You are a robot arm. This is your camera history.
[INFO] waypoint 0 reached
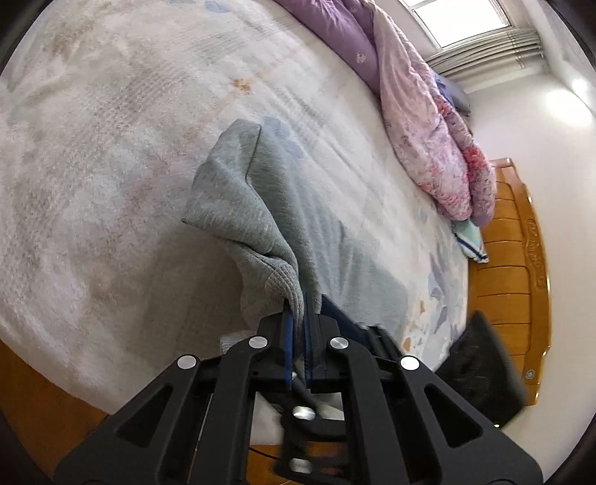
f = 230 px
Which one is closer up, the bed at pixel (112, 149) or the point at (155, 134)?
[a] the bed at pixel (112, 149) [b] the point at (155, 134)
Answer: [a]
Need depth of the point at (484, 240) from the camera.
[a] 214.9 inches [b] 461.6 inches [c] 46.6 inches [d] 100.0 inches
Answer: [c]
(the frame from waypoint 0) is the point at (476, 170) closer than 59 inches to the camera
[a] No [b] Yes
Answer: [b]
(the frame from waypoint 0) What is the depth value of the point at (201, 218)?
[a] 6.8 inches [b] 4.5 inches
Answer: [b]
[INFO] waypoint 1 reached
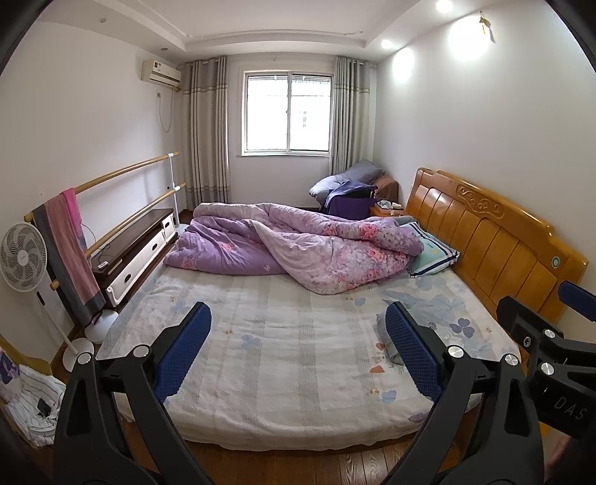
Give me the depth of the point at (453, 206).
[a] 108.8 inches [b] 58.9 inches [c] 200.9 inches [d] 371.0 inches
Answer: [b]
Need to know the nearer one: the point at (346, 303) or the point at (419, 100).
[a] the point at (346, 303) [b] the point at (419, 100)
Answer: [a]
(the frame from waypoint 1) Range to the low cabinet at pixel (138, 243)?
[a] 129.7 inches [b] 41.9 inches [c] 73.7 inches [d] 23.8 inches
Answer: [c]
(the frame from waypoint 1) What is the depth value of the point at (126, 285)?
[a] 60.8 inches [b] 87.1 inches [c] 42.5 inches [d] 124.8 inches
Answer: [a]
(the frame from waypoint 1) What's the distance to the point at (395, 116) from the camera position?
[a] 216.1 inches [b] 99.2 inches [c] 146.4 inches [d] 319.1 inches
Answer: [b]
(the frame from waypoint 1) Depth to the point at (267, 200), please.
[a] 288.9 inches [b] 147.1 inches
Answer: [b]
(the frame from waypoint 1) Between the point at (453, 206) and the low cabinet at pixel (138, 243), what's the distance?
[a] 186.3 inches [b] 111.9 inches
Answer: [b]
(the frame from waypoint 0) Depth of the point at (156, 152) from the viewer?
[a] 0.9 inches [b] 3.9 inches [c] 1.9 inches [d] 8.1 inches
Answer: [d]
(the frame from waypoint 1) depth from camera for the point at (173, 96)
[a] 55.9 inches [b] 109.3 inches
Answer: [b]
